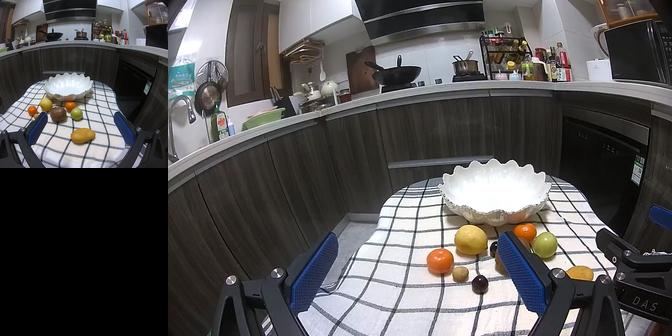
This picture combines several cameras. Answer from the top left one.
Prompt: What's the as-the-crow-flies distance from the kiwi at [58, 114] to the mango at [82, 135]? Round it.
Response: 12 cm

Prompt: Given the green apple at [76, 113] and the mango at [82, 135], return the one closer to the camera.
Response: the mango

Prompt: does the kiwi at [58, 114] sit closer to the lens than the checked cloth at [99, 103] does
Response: yes

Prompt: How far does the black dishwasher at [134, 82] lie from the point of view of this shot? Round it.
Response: 56 cm

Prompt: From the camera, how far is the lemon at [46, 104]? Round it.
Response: 30 cm

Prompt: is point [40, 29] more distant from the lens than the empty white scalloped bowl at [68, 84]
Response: yes

